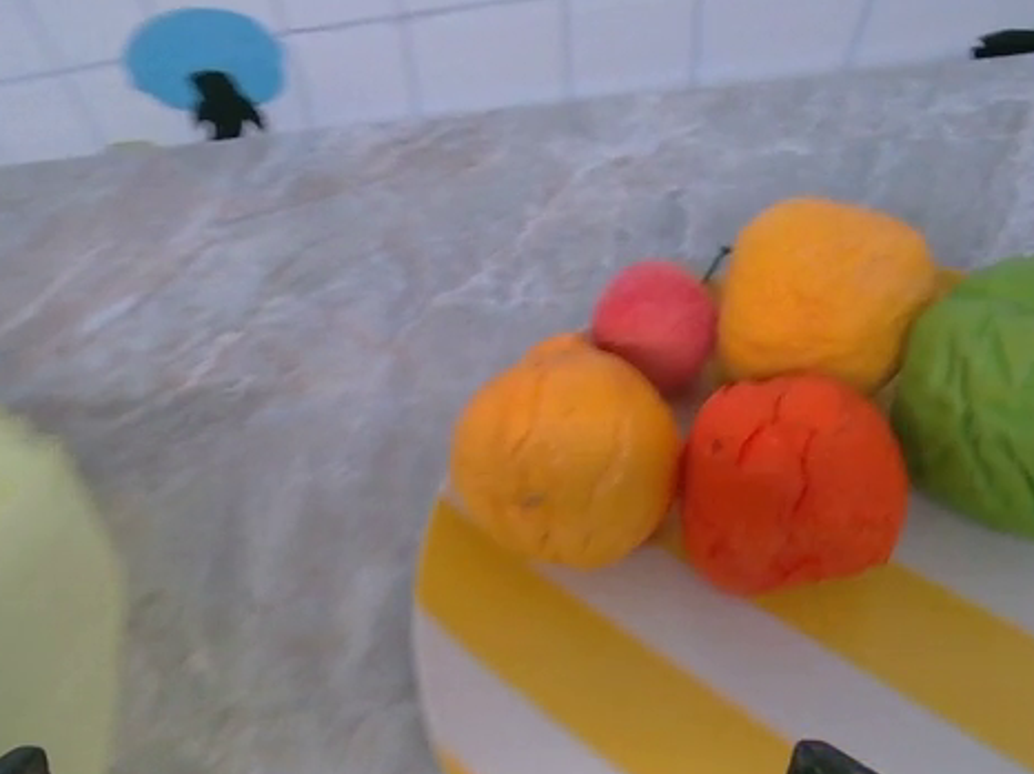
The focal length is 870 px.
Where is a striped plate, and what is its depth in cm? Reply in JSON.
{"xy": [682, 719], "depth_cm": 24.2}
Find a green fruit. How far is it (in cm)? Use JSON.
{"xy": [1008, 393], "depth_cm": 21.0}
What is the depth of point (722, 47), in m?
0.41
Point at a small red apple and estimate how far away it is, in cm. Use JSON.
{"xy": [657, 327], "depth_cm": 27.3}
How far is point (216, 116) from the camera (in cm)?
47.7
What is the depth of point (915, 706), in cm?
23.0
